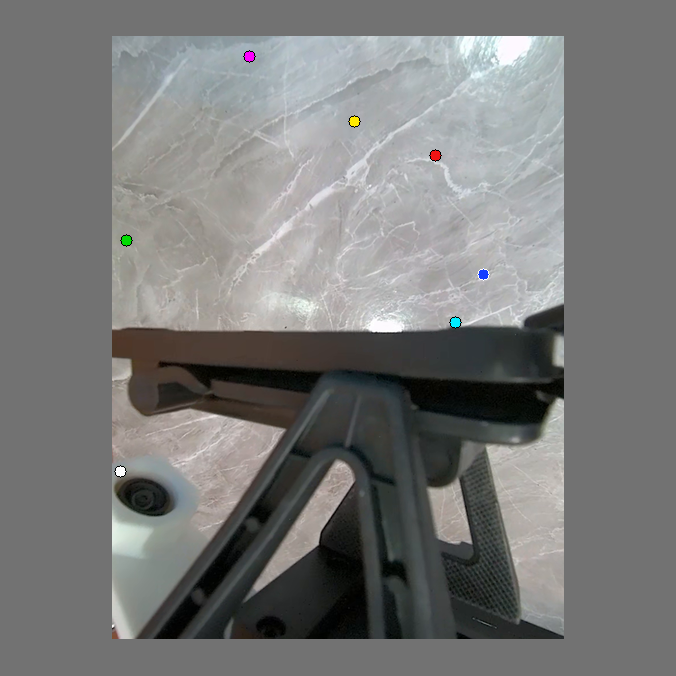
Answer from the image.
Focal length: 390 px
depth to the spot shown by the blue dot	0.274m
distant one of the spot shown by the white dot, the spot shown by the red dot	the spot shown by the red dot
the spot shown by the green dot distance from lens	0.332m
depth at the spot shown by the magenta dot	0.253m
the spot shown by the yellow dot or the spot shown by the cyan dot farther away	the spot shown by the cyan dot
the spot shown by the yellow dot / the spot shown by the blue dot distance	0.129m
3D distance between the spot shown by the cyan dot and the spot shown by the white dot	0.226m
